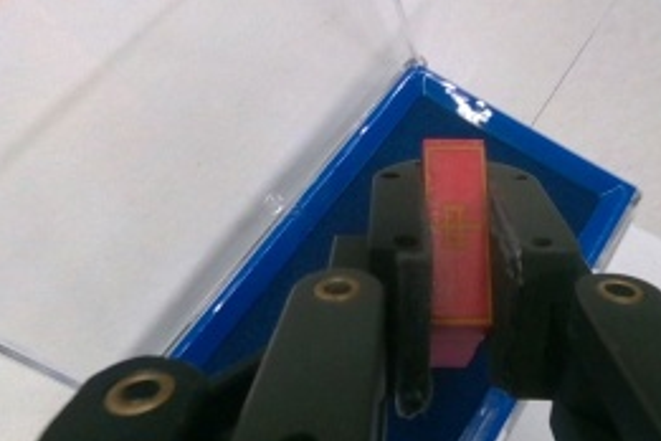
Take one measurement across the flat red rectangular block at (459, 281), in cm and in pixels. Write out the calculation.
Real span ~ 4.4 cm
Edges: (453, 141), (464, 364)
Apparent span = sqrt((464 - 453)**2 + (364 - 141)**2) = 223 px
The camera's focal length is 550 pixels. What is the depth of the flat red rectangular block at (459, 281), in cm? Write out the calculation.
Distance from the camera = focal length * real span / apparent span = 550 * 4.4 / 223 = 10.9 cm
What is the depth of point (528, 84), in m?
0.202
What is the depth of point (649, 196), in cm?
18.7
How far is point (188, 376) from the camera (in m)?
0.066
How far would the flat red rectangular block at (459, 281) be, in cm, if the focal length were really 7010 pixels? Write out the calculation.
Distance from the camera = focal length * real span / apparent span = 7010 * 4.4 / 223 = 138.3 cm
